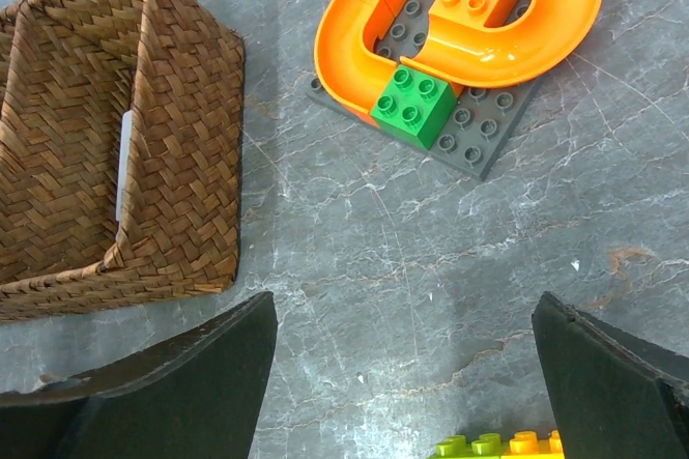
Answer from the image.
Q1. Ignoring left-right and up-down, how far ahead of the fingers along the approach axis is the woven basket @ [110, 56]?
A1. ~241 millimeters

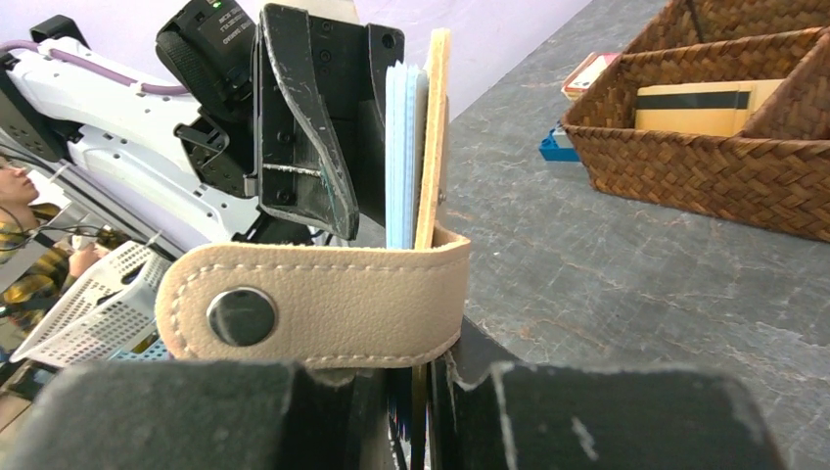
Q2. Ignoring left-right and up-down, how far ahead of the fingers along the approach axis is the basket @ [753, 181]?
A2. ~101 millimeters

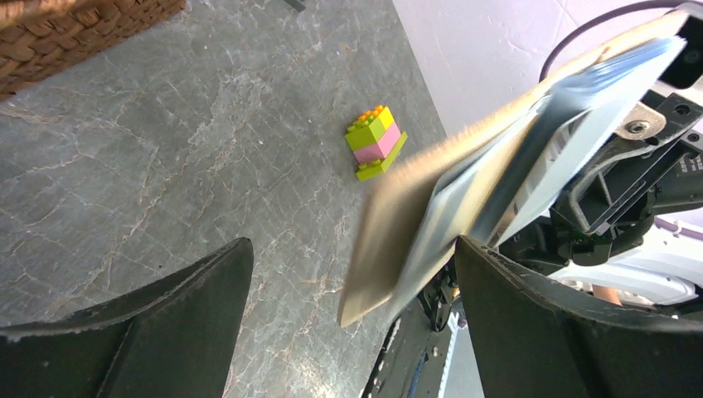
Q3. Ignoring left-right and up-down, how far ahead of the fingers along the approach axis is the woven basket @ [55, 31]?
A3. ~43 millimeters

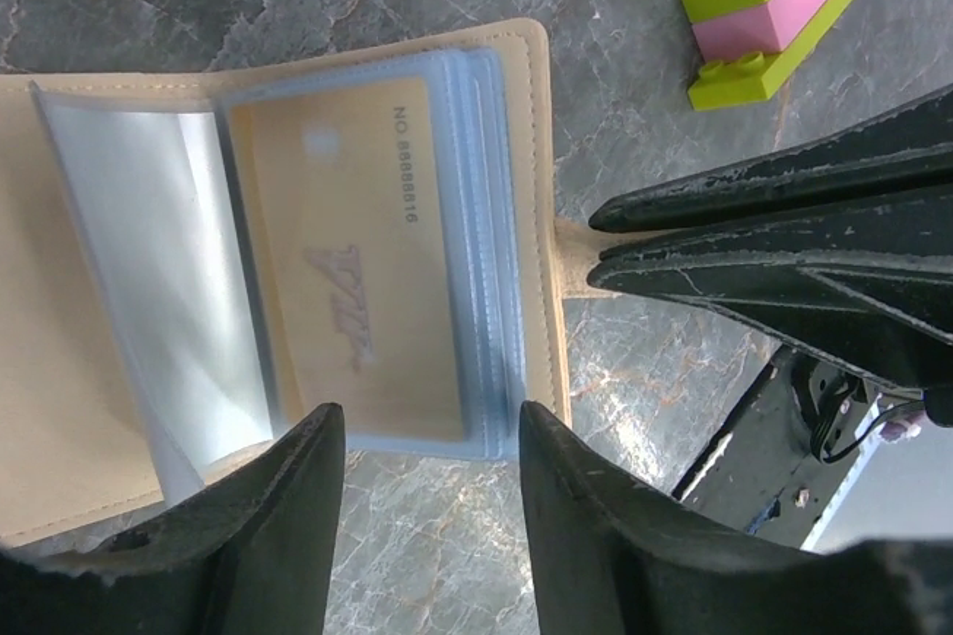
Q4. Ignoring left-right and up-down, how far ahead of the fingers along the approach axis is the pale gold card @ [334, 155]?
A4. ~37 millimeters

